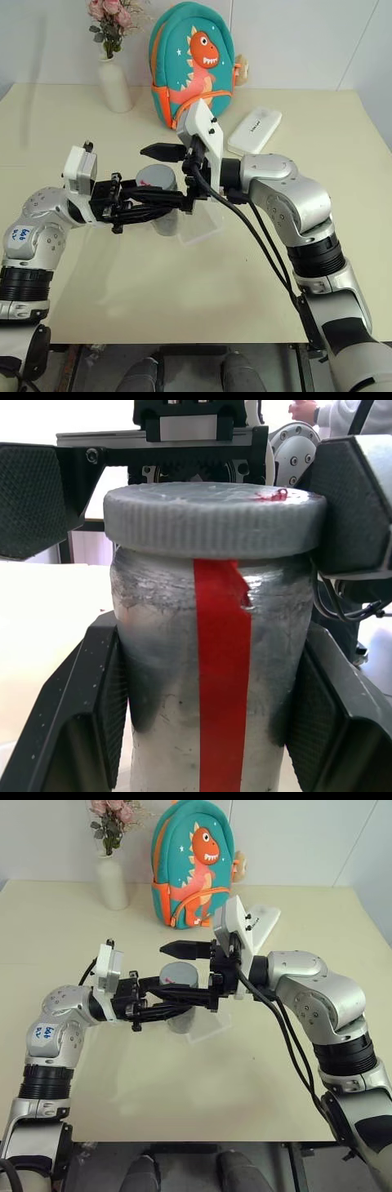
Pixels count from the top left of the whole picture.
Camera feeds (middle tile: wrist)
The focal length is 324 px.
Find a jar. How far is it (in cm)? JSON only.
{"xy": [211, 670], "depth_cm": 6.3}
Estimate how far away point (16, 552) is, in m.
0.072
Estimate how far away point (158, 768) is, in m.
0.078
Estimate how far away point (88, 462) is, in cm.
11.3
